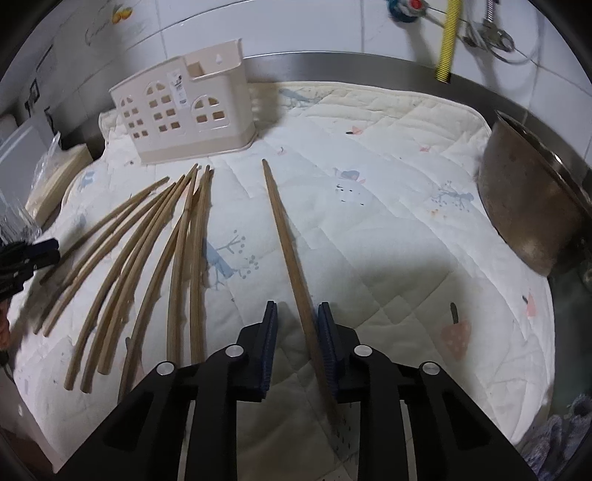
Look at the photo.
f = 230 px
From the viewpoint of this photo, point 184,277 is 150mm away.
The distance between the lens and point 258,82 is 268mm.
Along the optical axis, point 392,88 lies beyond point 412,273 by 102mm.
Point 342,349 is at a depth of 81mm.
